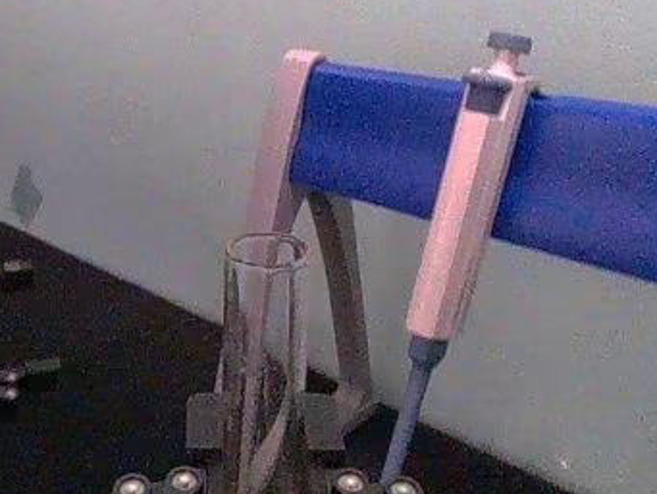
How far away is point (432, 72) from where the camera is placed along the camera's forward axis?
1.612 ft

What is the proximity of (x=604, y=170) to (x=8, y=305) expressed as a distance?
55.8 centimetres

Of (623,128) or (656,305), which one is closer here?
(623,128)

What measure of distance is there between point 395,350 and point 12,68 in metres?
0.524

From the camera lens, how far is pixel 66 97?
2.441 ft

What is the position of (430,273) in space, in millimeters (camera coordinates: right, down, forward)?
(43, 11, 342)

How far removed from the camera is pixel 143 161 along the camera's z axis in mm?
698

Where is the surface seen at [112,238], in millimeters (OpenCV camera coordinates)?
(-222, -8, 764)

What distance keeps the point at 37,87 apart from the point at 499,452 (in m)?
0.570

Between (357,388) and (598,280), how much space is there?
0.183 meters

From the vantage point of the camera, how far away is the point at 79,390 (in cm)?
57.1

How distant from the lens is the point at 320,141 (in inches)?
16.17

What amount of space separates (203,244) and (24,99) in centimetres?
29.5

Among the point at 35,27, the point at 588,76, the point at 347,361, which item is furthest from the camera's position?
the point at 35,27

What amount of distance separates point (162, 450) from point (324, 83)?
27.3 centimetres

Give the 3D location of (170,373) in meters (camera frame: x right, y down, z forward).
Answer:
(-0.127, 0.100, 0.605)

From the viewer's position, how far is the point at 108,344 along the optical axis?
2.094ft

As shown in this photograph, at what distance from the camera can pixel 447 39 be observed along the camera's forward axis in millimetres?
478

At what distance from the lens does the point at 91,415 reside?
544 millimetres

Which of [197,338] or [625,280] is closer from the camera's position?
[625,280]

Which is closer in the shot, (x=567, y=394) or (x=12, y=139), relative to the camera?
(x=567, y=394)

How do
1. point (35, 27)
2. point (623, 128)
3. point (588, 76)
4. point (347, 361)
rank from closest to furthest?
point (623, 128)
point (588, 76)
point (347, 361)
point (35, 27)

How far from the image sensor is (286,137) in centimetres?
41.7
